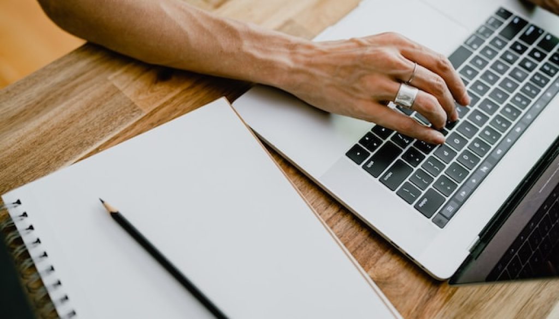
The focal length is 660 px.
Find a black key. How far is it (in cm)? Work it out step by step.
Position in the image: (381, 159)
Edges: (368, 172), (397, 146)
Size in the image = √((397 − 368)² + (172 − 146)²) = 39 px
Real size ≈ 4.1 cm
Distance = focal length × real size / size in the image = 660 × 4.1 / 39 = 69.4 cm
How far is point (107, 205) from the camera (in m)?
0.634
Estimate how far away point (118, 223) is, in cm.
63.6
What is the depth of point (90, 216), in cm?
64.0
